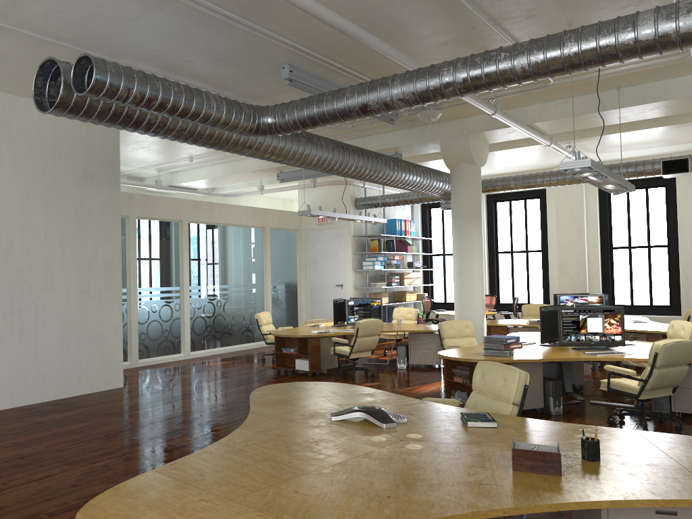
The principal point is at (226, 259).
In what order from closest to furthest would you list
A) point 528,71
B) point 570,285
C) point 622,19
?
point 622,19 < point 528,71 < point 570,285

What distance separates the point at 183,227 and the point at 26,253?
493 cm

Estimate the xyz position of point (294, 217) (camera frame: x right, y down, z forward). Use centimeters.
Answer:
(186, -113, 1625)

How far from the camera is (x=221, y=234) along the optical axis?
14.2 meters

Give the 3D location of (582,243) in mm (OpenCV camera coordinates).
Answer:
(8894, -397, 14976)

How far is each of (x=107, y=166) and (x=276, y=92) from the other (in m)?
3.00

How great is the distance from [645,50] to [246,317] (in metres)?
11.0

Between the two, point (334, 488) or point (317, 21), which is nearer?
point (334, 488)

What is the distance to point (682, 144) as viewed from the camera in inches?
509

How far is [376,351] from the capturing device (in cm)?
1379

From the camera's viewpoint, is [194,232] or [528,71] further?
[194,232]

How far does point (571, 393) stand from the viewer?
27.9 feet

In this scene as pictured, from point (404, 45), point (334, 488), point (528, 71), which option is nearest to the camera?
point (334, 488)

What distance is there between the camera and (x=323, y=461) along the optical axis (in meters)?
3.35

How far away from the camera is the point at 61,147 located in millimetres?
9117

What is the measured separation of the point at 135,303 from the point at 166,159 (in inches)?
136

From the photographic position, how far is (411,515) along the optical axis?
2.57 metres

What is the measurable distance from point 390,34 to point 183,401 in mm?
5524

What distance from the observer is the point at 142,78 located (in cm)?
545

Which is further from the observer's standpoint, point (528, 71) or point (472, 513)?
point (528, 71)

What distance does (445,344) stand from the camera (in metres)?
9.28

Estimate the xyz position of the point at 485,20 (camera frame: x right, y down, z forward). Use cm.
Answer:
(270, -248, 623)

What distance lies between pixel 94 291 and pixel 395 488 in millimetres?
7213
